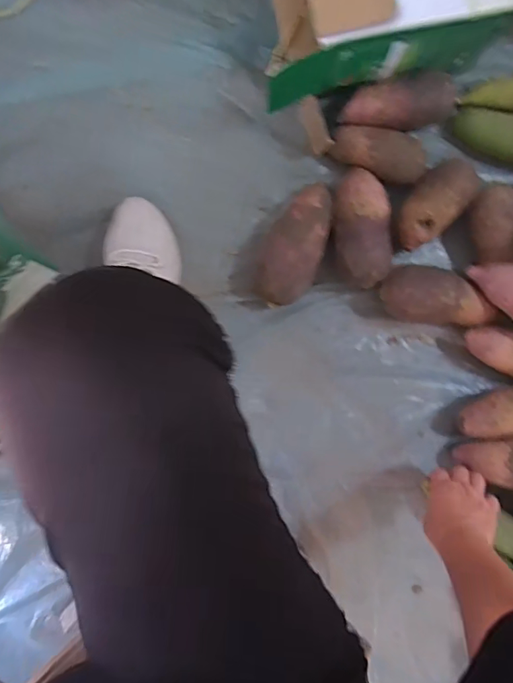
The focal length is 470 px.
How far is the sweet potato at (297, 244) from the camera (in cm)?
63.2
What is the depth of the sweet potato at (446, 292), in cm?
65.6
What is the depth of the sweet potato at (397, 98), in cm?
64.0
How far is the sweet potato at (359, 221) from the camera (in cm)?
63.9
